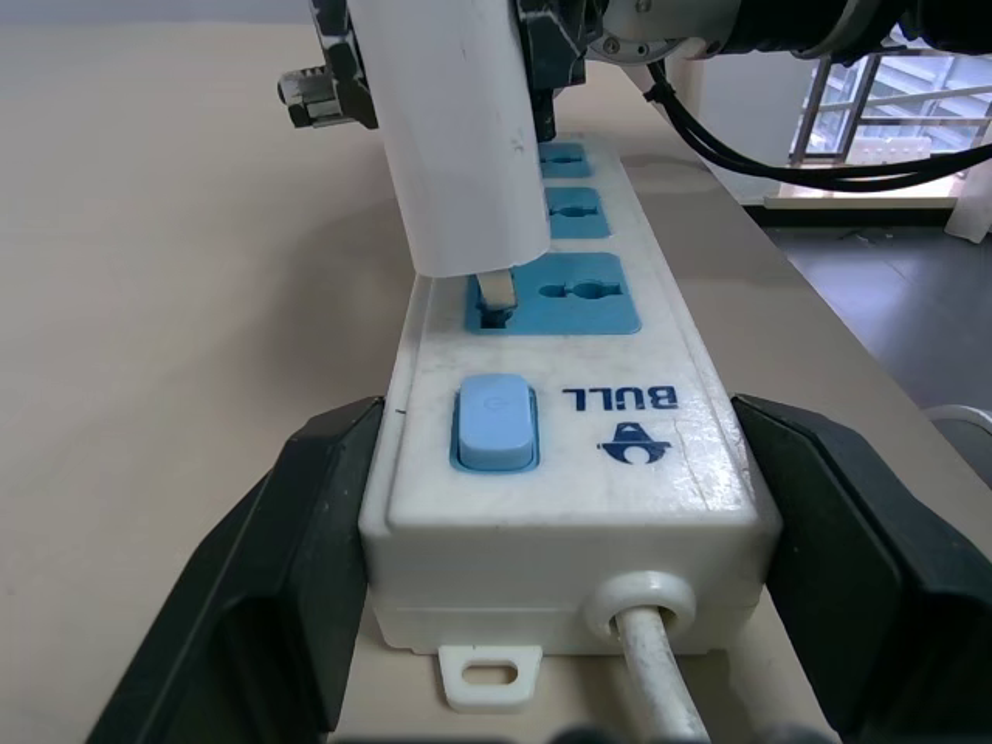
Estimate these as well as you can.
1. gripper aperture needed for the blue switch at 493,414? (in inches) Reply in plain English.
I'd say 0.5 inches.
